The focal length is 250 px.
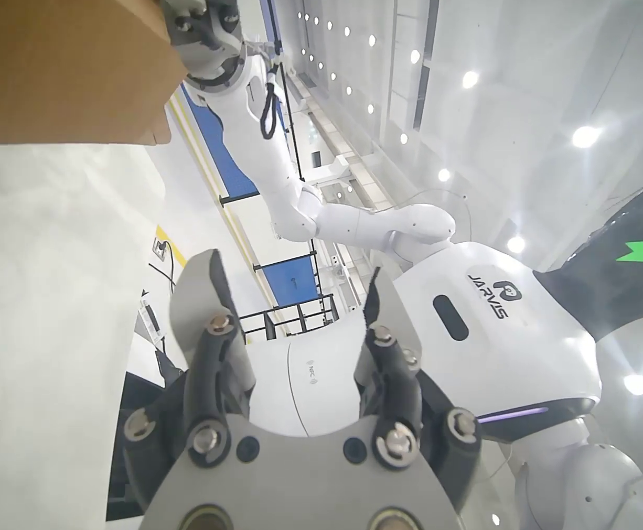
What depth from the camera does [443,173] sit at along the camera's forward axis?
4.860 metres

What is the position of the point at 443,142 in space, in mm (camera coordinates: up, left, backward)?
(2222, -2217, -4665)

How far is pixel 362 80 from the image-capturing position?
585.4 centimetres

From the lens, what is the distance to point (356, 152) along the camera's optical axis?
6.616 meters

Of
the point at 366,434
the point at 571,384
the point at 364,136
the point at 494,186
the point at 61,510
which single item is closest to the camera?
the point at 366,434

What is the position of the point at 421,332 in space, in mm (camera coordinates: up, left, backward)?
(-97, -143, -364)

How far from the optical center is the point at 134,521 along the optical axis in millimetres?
476

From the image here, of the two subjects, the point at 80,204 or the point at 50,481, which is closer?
the point at 50,481

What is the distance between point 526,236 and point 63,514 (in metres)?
5.213

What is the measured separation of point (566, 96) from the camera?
9.504 ft

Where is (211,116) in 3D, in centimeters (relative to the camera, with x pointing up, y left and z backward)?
(155.6, 114.1, -253.3)

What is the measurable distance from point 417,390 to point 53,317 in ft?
1.090

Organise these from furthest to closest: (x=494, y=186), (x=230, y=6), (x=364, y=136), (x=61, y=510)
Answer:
1. (x=364, y=136)
2. (x=494, y=186)
3. (x=61, y=510)
4. (x=230, y=6)

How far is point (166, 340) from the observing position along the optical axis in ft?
4.198

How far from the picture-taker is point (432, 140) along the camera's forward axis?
189.83 inches

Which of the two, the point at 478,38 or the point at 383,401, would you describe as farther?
the point at 478,38

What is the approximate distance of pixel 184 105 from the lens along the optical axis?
2414 mm

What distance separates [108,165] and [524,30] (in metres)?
4.673

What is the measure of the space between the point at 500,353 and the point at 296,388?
0.285 meters

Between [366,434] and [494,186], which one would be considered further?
[494,186]

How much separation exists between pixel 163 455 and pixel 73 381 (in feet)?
0.921

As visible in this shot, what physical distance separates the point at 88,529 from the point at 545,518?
48.9cm

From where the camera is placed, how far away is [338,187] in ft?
21.677
